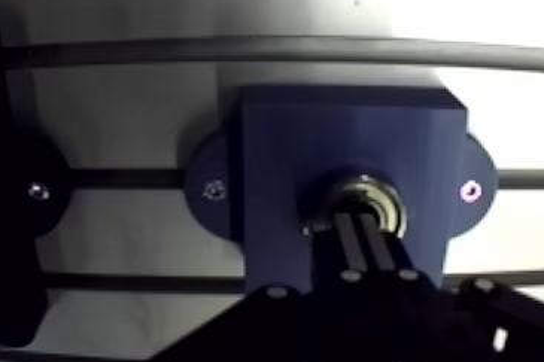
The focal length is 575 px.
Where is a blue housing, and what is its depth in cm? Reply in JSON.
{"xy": [355, 134], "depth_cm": 18.3}
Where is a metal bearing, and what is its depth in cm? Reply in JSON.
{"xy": [385, 199], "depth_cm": 18.3}
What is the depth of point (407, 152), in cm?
18.5
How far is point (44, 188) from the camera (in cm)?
20.8
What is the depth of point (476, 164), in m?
0.203
